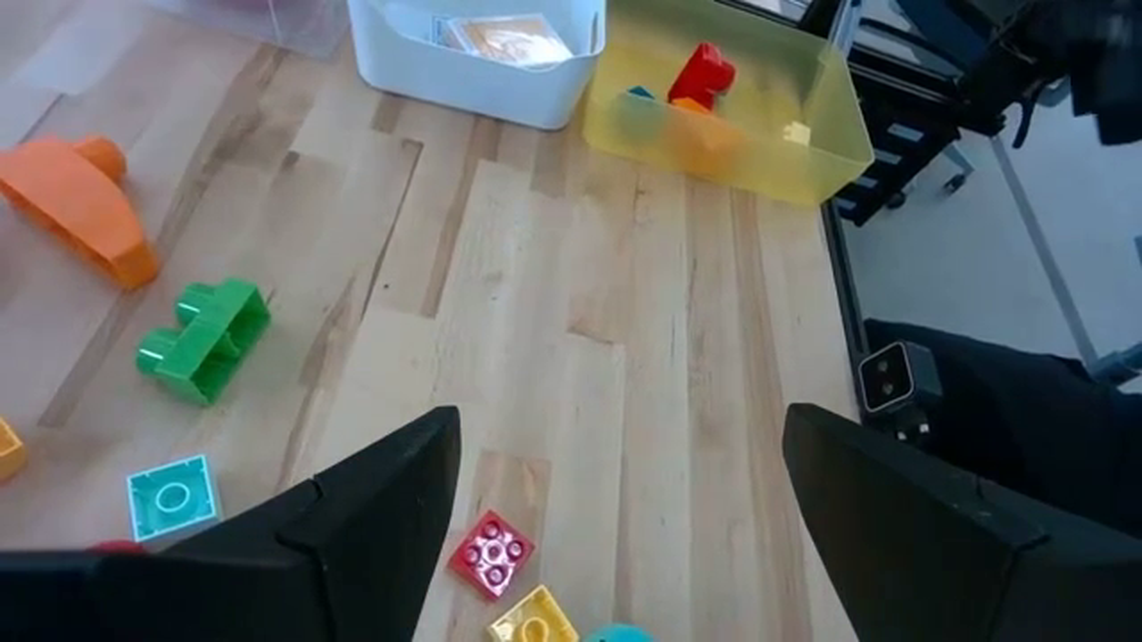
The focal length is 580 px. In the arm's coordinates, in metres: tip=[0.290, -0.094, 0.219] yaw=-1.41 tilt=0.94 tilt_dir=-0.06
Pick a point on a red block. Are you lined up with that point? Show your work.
Red block: at (493, 551)
Spot straight below the gripper: (473, 585)
Offset right in the picture ≈ 0.008 m
Offset up in the picture ≈ 0.016 m
Picture right, in the arm's axes = (cos(yaw), sin(yaw)) = (cos(-1.41), sin(-1.41)) = (0.160, -0.987)
Picture up, in the arm's axes = (-sin(yaw), cos(yaw)) = (0.987, 0.160)
Move = offset right · picture right + offset up · picture up = 0.008 · (0.160, -0.987) + 0.016 · (0.987, 0.160) = (0.017, -0.005) m
Target = tip + move = (0.290, -0.094) + (0.017, -0.005) = (0.307, -0.099) m
Distance to move = √(0.017² + (-0.005)²) = 0.018 m
Lined up (within 0.02 m)? 0.018 < 0.02, so yes
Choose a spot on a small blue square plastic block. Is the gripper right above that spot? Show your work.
Small blue square plastic block: at (172, 496)
Spot straight below the gripper: (473, 585)
Offset right in the picture ≈ -0.145 m
Offset up in the picture ≈ 0.032 m
Picture right, in the arm's axes = (cos(yaw), sin(yaw)) = (cos(-1.41), sin(-1.41)) = (0.160, -0.987)
Picture up, in the arm's axes = (-sin(yaw), cos(yaw)) = (0.987, 0.160)
Move = offset right · picture right + offset up · picture up = -0.145 · (0.160, -0.987) + 0.032 · (0.987, 0.160) = (0.008, 0.148) m
Target = tip + move = (0.290, -0.094) + (0.008, 0.148) = (0.298, 0.054) m
Distance to move = √(0.008² + 0.148²) = 0.148 m
Lined up (within 0.02 m)? 0.148 ≥ 0.02, so no
